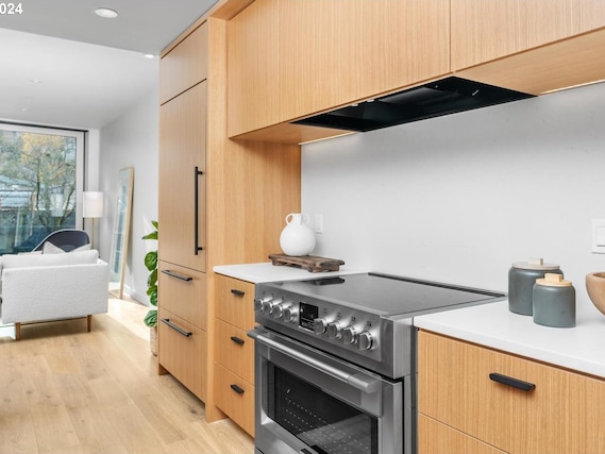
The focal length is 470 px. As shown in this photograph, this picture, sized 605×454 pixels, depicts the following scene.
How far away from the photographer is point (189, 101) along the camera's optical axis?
289 cm

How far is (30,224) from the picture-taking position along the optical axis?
8201 millimetres

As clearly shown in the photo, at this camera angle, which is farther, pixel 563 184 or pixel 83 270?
pixel 83 270

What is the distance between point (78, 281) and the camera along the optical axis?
4581mm

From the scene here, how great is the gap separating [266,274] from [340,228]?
0.53 m

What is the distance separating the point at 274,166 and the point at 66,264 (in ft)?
9.59

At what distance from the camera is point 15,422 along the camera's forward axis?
8.78 feet

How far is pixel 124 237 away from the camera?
6561mm

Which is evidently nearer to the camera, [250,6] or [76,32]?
[250,6]

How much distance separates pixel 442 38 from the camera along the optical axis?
140cm

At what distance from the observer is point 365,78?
66.5 inches

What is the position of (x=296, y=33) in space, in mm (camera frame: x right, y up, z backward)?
(-28, 849, -2060)

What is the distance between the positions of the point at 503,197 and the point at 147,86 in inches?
195

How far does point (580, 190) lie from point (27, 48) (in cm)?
485

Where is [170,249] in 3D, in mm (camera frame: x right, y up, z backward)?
(-891, -151, -3196)

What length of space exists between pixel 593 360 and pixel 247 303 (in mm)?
1564

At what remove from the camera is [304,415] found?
1.81 m

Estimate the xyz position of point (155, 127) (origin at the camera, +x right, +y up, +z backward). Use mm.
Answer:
(-1735, 1183, -5598)

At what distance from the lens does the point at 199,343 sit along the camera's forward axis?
275cm

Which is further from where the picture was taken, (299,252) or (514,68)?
(299,252)

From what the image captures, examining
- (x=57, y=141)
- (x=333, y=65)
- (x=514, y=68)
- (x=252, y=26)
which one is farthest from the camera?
(x=57, y=141)

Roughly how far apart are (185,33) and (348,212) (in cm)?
155

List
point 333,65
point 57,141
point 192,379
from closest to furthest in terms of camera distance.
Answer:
point 333,65, point 192,379, point 57,141
